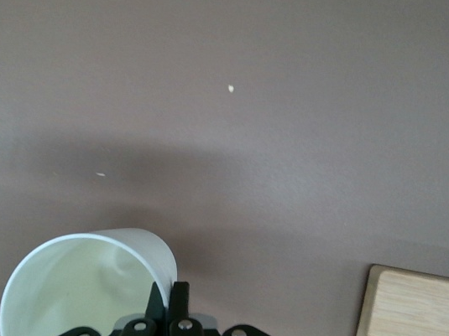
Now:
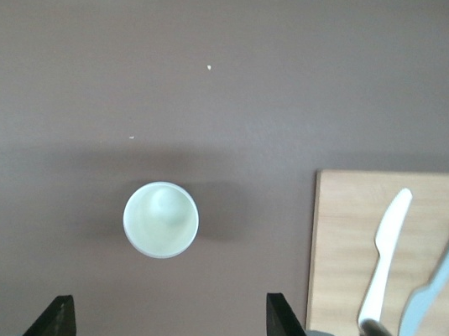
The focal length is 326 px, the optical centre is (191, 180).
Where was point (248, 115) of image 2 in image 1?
[280, 167]
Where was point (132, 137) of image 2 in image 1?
[101, 174]
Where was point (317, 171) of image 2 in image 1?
[372, 267]
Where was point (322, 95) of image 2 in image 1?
[394, 155]
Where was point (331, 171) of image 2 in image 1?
[395, 271]
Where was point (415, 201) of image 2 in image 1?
out of view
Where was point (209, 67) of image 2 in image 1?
[231, 88]
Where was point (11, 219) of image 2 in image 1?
out of view
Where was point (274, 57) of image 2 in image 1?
[330, 88]
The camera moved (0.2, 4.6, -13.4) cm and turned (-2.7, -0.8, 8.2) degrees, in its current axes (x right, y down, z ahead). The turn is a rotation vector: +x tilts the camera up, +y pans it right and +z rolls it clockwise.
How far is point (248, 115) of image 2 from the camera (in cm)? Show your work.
Match in image 1: (280, 167)
Lens distortion: small
With the camera's turn undone = (280, 167) rotated by (2.7, 0.8, -8.2) degrees = (281, 139)
Shift in x = 281 − 248 = 33 px
Pixels from centre = 281 − 191 = 90 px
Depth = (focal length × move right − pixels from centre × move ahead) ÷ shift = (326 × 0.2 − 90 × (-13.4)) ÷ 33 = (65.2 − (-1206)) ÷ 33 = 1271.2 ÷ 33 = 38.5 cm
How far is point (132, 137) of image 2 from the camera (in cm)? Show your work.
Match in image 1: (101, 174)
Lens distortion: small
With the camera's turn undone = (101, 174) rotated by (2.7, 0.8, -8.2) degrees = (105, 171)
Shift in y = 171 − 137 = 34 px
Pixels from centre = 171 − 180 = -9 px
Depth = (focal length × move down − pixels from centre × move ahead) ÷ shift = (326 × 4.6 − (-9) × (-13.4)) ÷ 34 = (1499.6 − 120.6) ÷ 34 = 1379 ÷ 34 = 40.6 cm
